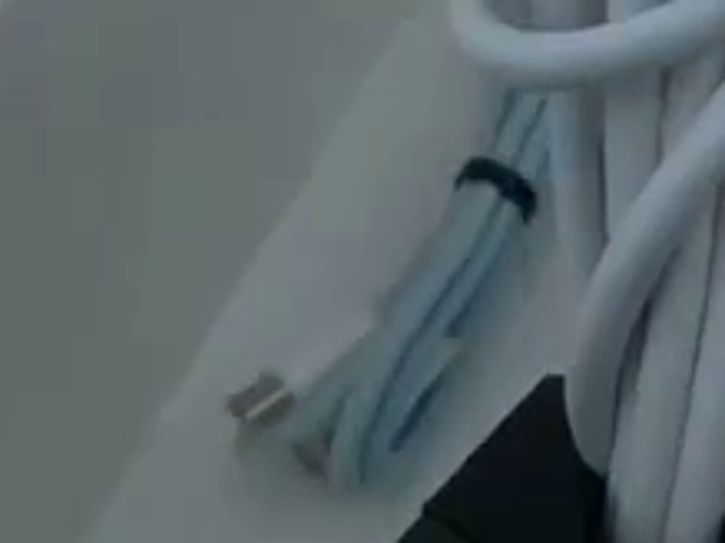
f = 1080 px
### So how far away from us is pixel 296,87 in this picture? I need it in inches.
Roughly 6.8 in.

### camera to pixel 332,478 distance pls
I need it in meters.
Roughly 0.167 m.

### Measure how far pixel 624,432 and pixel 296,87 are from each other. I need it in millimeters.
Roughly 105 mm.

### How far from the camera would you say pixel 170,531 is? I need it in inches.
Roughly 6.8 in.

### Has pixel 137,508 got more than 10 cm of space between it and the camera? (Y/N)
Y.

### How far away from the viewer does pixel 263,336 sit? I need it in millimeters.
Roughly 179 mm.

